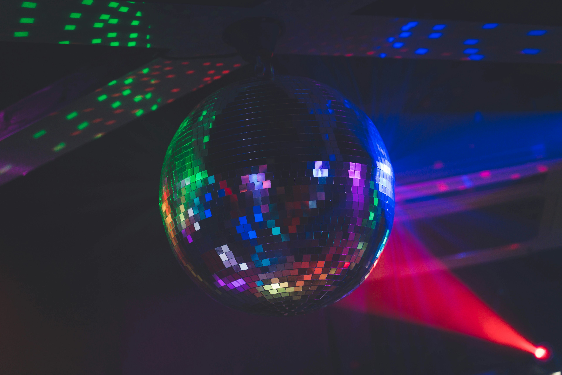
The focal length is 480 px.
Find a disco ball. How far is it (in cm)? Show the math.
Position in the image: (277, 195)
Opposite edges: (259, 77), (294, 313)
Size in the image = √((294 − 259)² + (313 − 77)²) = 239 px
True size ≈ 33.0 cm
Depth = focal length × true size ÷ size in the image = 480 × 33.0 ÷ 239 = 66.3 cm
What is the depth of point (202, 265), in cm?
68.5
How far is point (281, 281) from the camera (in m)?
0.67
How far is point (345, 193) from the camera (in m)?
0.66
